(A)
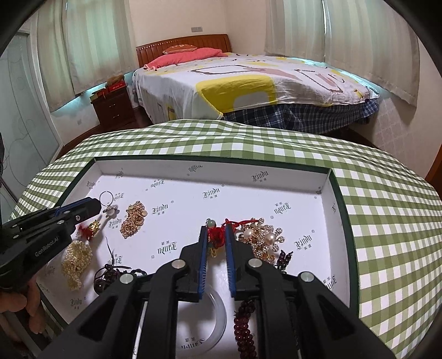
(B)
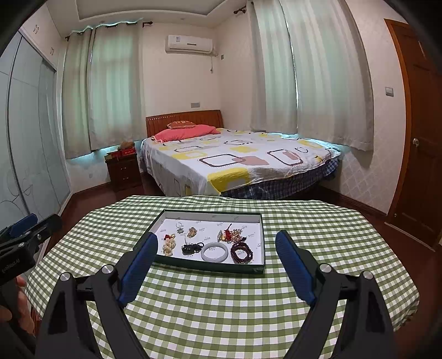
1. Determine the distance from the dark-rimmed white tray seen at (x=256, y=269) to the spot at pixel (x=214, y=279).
roughly 9.5 centimeters
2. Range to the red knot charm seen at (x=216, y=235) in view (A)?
Somewhere near 12.8 centimeters.
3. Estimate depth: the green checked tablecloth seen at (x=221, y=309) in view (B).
Approximately 27.1 centimeters.
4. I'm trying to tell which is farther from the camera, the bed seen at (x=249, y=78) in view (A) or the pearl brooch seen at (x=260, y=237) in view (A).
The bed is the more distant one.
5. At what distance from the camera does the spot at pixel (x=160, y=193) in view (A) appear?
I'd estimate 19.6 centimeters.
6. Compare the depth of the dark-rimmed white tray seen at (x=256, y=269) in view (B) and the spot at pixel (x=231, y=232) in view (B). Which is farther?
I'd go with the spot at pixel (x=231, y=232) in view (B).
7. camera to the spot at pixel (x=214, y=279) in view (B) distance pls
I'd estimate 34.2 centimeters.
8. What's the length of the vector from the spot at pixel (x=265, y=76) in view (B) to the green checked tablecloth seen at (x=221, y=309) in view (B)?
It's about 229.9 centimeters.
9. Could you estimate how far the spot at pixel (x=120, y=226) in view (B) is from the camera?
About 54.2 centimeters from the camera.
